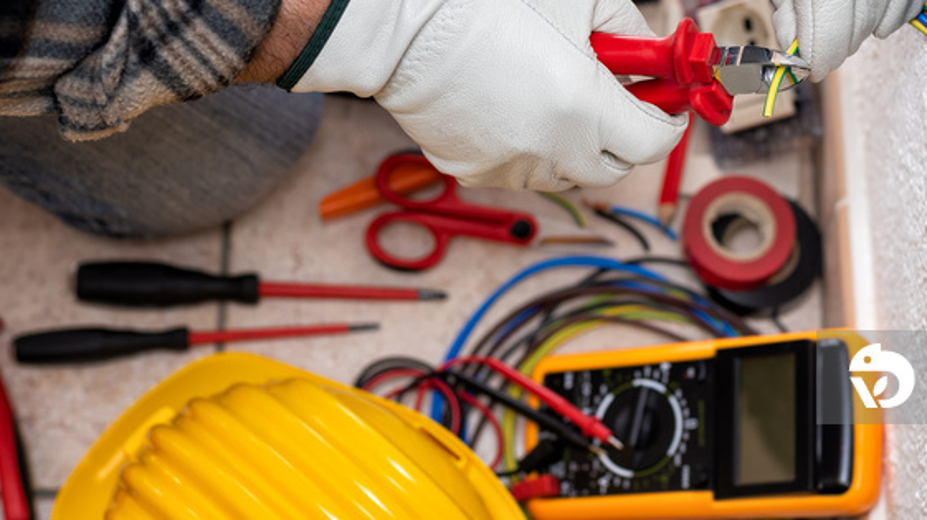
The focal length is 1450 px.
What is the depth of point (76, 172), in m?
0.818
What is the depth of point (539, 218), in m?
0.886
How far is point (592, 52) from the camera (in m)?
0.655
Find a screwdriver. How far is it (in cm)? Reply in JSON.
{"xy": [212, 288], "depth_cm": 86.5}
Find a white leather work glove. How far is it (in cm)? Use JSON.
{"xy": [484, 58], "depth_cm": 64.4}
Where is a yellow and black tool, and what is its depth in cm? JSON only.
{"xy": [719, 431], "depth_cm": 74.7}
